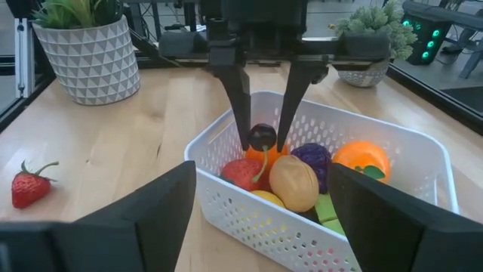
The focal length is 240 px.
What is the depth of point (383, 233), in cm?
7.2
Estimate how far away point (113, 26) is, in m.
0.381
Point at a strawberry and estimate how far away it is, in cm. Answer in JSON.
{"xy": [31, 185], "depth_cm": 25.1}
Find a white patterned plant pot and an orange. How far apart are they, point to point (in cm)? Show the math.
White patterned plant pot: pixel (89, 53), depth ≈ 37.1 cm
Orange: pixel (361, 155), depth ≈ 23.2 cm
Difference in the image plane ≈ 37.6 cm
Depth difference = 37.1 - 23.2 = 13.9 cm
Straight-line distance = sqrt(difference in the image plane^2 + depth difference^2) = sqrt(37.6^2 + 13.9^2) = 40.1 cm
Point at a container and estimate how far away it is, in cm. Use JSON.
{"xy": [307, 248], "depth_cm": 17.2}
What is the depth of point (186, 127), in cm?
38.0
